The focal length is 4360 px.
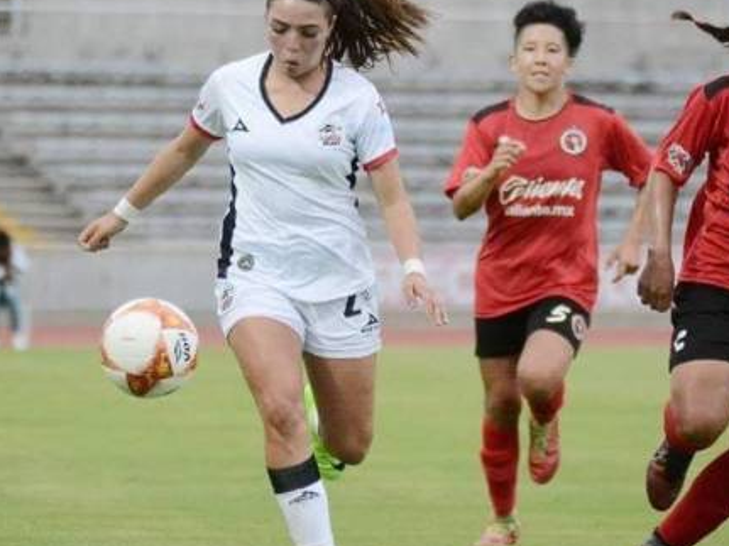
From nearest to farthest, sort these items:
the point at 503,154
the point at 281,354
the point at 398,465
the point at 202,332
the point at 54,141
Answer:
1. the point at 281,354
2. the point at 503,154
3. the point at 398,465
4. the point at 202,332
5. the point at 54,141

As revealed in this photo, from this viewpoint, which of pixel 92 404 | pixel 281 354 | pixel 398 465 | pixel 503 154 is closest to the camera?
pixel 281 354

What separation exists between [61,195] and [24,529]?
1763 inches

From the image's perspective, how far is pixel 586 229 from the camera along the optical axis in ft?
70.5

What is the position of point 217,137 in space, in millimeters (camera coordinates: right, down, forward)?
(-559, -514, 16584)

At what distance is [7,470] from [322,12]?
37.8 ft

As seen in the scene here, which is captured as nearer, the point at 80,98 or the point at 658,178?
the point at 658,178

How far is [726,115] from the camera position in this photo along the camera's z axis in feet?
54.4

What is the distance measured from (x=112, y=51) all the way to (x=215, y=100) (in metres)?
53.4

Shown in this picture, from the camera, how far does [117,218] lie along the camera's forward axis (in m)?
17.3

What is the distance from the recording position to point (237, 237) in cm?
1616

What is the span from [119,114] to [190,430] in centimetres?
3597

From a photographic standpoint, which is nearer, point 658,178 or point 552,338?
point 658,178

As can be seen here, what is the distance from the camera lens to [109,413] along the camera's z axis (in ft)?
116

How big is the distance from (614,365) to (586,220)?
25302mm

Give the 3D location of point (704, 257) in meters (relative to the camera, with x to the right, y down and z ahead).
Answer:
(1.31, -0.06, 16.82)

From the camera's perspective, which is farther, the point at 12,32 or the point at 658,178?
the point at 12,32

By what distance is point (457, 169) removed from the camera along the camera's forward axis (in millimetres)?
21171

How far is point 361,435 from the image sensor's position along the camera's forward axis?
54.9 feet

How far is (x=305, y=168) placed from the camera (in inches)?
624

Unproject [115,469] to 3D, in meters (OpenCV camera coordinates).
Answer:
(-1.57, 1.24, 27.51)

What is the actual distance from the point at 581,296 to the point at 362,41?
165 inches

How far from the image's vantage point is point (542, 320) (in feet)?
68.8
